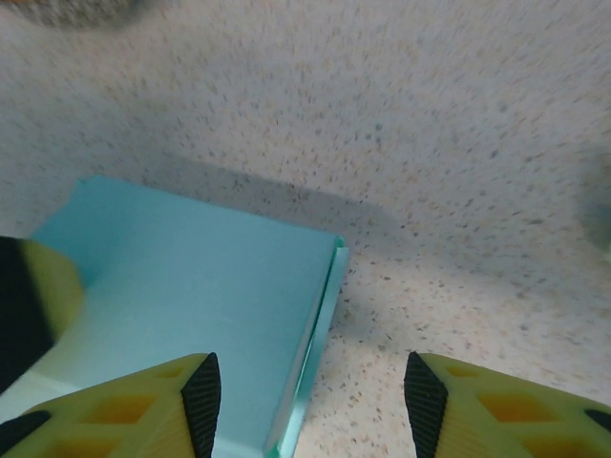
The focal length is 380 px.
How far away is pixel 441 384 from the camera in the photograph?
0.071m

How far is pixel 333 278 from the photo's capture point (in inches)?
7.37

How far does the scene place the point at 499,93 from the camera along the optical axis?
9.24 inches

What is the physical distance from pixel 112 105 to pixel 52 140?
50 mm

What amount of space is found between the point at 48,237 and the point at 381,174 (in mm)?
183

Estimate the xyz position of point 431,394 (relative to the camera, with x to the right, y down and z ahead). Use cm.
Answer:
(2.5, 3.3, 7.5)

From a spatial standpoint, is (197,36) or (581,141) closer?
(581,141)

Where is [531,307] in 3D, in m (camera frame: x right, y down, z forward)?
(0.124, 0.041, 0.205)

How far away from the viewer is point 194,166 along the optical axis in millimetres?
247

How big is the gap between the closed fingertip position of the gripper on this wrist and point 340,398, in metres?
0.127

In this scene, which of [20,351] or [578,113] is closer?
[20,351]

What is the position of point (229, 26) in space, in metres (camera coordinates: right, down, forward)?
(-0.056, -0.150, 0.269)

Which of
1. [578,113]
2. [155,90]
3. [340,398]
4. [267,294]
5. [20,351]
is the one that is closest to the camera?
[20,351]

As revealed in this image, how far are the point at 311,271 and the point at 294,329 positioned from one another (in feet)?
0.096

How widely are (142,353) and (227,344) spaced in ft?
0.111

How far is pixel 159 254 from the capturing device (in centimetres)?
17.5

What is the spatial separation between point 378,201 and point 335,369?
3.99 inches

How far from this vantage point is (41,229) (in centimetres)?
18.2

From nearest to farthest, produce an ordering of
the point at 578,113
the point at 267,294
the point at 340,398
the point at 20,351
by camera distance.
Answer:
the point at 20,351 < the point at 267,294 < the point at 340,398 < the point at 578,113

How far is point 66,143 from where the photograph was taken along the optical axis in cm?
26.2

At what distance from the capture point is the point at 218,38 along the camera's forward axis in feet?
0.876

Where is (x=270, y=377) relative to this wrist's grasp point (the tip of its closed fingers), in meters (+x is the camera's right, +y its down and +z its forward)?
(-0.015, 0.021, 0.051)

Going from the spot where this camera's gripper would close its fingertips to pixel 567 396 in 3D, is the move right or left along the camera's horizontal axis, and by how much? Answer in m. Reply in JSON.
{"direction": "right", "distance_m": 0.046}

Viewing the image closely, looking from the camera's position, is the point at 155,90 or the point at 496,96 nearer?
the point at 496,96

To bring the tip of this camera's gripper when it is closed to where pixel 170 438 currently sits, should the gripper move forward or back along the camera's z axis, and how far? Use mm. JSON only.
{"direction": "back", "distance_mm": 29}

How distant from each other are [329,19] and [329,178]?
0.119 m

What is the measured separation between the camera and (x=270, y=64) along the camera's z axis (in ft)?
0.845
